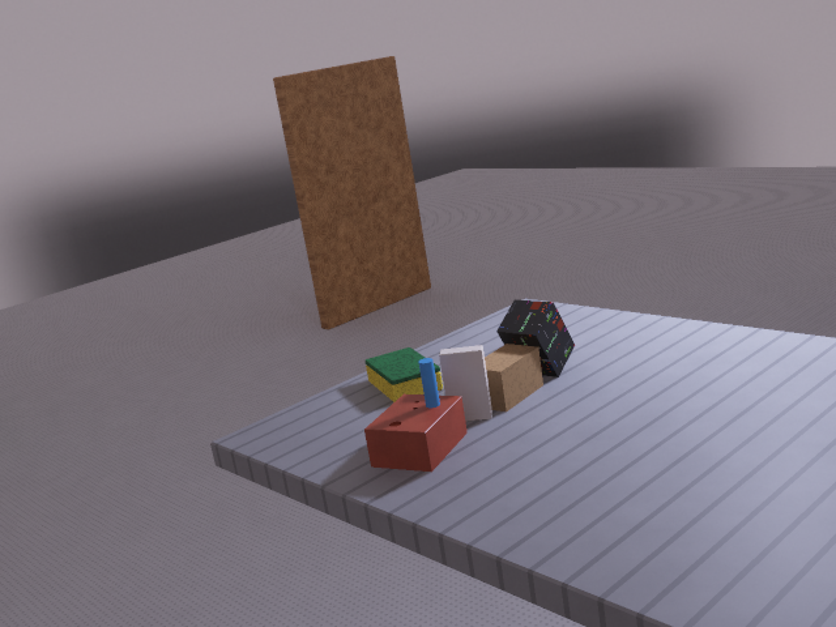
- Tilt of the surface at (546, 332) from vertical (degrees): 1
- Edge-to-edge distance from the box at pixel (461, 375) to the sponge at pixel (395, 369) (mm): 74
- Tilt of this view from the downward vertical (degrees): 73
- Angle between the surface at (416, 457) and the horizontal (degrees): 90
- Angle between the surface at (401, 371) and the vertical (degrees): 88
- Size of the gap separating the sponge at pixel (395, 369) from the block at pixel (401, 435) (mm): 75
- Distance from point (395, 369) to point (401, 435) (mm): 200
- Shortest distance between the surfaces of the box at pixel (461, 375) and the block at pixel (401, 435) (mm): 19
